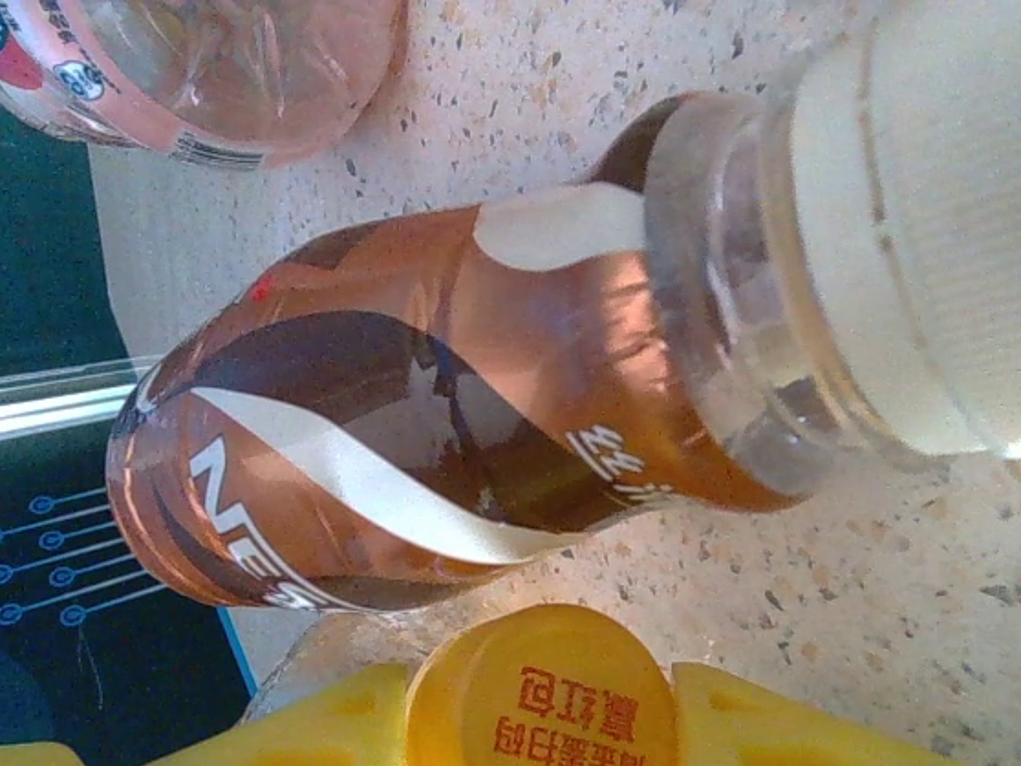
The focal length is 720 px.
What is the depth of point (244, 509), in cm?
8.8
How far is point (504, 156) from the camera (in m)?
0.12
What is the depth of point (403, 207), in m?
0.15
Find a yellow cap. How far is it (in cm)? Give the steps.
Pixel: (542, 713)
Edge pixels: (408, 739), (674, 739)
Size in the image = 674 - 408 = 266 px
Actual size ≈ 2.8 cm
Distance from the camera = focal length · actual size / size in the image = 720 · 2.8 / 266 = 7.6 cm
